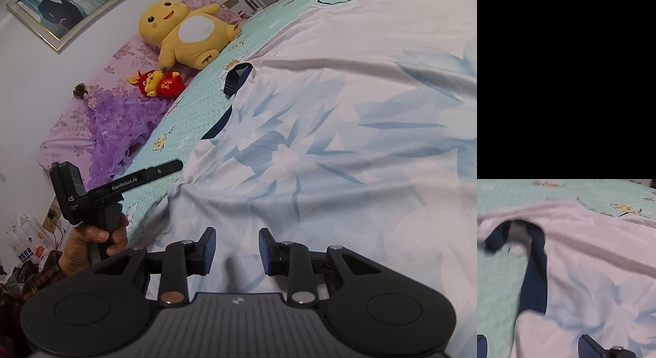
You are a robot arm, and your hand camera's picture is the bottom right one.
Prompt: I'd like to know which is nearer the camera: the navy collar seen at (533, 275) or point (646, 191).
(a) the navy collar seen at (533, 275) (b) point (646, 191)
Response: a

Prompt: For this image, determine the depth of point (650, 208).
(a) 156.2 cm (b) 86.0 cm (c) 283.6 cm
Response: b

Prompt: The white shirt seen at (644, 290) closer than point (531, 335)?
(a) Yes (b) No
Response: b

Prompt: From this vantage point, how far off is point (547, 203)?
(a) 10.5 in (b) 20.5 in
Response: b

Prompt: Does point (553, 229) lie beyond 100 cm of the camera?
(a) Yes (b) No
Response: b

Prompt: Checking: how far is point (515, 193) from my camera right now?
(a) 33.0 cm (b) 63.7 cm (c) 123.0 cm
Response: b

